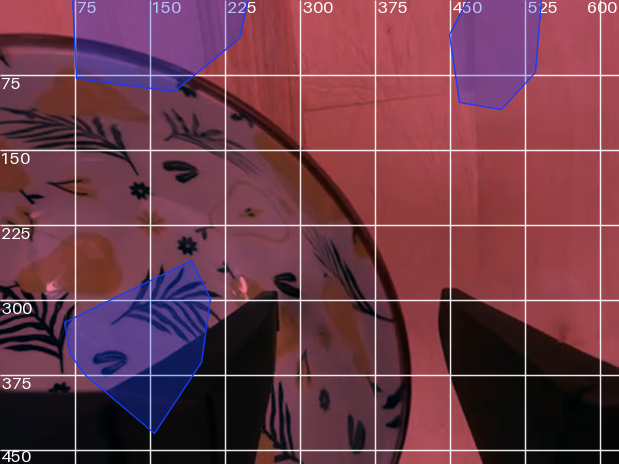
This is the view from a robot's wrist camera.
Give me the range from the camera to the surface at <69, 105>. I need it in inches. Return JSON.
{"estimate_in": 3.6}
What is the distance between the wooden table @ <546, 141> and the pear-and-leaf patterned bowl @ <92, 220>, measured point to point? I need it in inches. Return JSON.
{"estimate_in": 5.0}
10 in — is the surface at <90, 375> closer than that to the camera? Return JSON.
{"estimate": true}
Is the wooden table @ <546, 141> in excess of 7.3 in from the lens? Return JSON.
{"estimate": false}
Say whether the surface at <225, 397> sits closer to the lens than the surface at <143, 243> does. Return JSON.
{"estimate": true}
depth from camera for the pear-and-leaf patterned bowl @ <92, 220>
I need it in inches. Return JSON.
{"estimate_in": 4.6}
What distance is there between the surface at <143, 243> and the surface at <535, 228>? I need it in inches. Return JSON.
{"estimate_in": 4.4}
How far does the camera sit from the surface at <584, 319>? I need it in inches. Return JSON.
{"estimate_in": 4.9}
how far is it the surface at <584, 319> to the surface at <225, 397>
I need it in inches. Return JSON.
{"estimate_in": 4.4}
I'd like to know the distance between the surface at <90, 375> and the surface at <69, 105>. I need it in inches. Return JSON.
{"estimate_in": 3.2}
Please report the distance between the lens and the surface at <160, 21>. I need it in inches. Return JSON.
{"estimate_in": 4.2}
